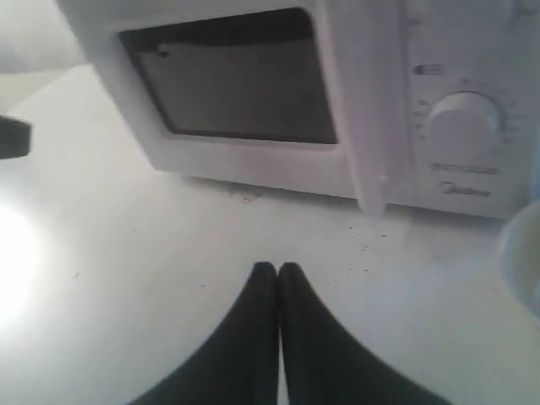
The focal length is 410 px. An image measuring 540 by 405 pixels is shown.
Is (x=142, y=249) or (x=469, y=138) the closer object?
(x=469, y=138)

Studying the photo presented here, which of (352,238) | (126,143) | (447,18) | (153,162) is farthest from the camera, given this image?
(126,143)

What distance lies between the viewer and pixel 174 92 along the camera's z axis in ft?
1.439

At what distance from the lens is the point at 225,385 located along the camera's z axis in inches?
2.34

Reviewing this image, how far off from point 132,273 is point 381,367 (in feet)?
1.326

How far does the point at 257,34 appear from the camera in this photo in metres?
0.325

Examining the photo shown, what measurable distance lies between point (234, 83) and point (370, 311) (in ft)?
0.754

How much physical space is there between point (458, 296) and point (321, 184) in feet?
0.513

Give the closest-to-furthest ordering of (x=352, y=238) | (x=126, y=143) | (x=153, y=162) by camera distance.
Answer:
(x=352, y=238), (x=153, y=162), (x=126, y=143)

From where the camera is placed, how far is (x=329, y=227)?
409 mm

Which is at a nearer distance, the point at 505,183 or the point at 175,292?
the point at 505,183

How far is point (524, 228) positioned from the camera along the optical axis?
271 millimetres

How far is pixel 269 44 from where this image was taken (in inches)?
12.87

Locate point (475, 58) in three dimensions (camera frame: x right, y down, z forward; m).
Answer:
(0.122, -0.075, 0.249)

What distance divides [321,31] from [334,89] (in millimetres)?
37

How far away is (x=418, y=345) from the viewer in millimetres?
294

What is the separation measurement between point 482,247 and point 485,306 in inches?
2.21

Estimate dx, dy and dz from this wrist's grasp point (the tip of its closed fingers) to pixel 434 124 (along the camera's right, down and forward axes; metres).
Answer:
(0.108, -0.074, 0.159)

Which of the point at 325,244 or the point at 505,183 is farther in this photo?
the point at 325,244

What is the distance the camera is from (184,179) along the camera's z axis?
55.5 centimetres

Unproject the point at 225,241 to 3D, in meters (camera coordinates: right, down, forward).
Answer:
(-0.046, 0.059, 0.436)

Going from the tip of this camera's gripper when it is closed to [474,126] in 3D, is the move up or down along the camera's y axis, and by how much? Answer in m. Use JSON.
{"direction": "up", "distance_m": 0.071}

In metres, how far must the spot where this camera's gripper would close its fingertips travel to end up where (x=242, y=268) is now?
0.285

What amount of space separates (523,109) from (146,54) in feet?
1.076

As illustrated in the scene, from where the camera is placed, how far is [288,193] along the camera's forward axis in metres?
0.471

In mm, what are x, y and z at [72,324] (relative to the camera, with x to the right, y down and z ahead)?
(-190, 135, 406)

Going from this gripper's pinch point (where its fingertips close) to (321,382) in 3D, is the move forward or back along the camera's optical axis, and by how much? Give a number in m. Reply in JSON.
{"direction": "back", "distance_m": 0.056}
